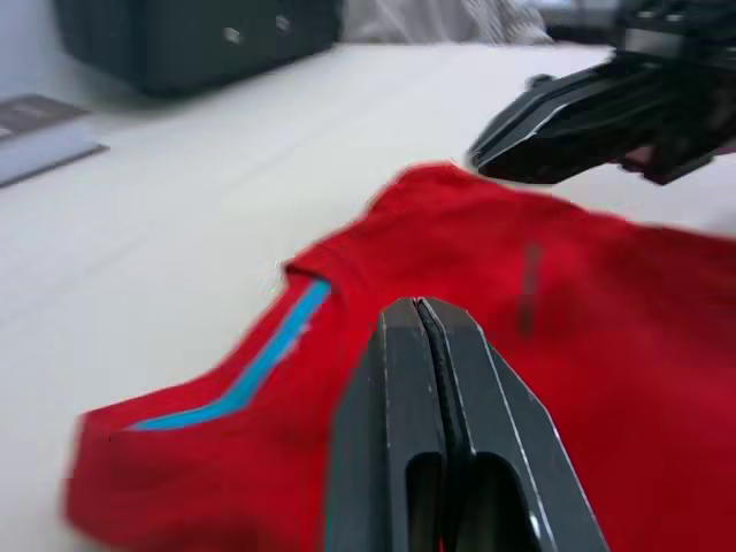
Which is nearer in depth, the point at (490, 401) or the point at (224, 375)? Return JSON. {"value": "point at (490, 401)"}
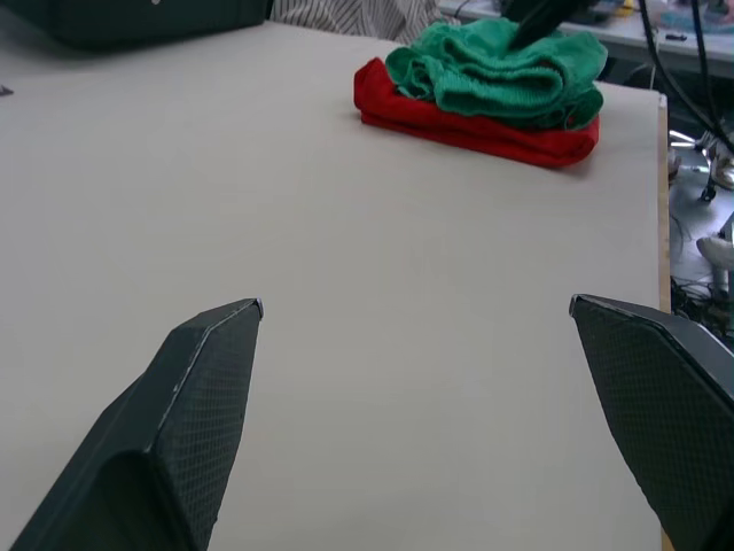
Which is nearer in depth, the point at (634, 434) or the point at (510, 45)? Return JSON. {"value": "point at (634, 434)"}
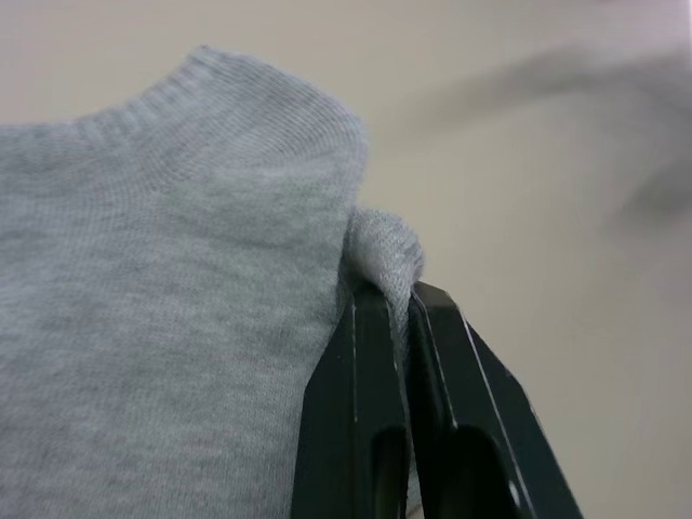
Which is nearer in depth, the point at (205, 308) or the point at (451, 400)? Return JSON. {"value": "point at (451, 400)"}
